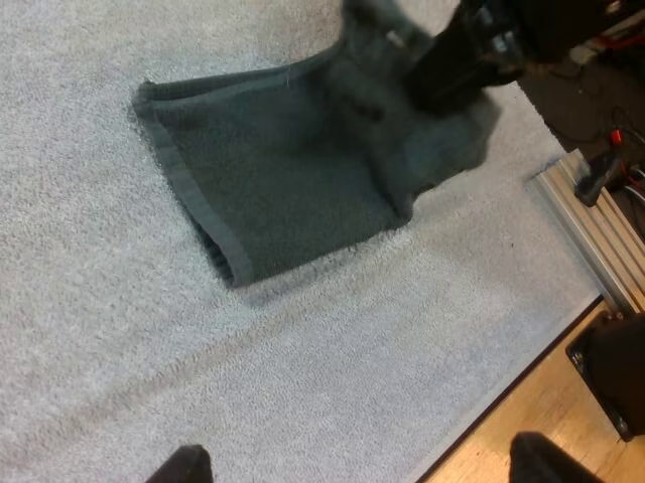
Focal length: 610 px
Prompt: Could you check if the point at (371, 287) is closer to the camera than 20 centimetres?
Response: No.

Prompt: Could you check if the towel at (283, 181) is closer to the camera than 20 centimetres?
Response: No.

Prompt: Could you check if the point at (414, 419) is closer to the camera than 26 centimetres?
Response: No.

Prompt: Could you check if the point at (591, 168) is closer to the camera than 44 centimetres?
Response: No.

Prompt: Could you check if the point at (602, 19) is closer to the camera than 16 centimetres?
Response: No.

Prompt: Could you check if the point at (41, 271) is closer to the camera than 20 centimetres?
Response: No.

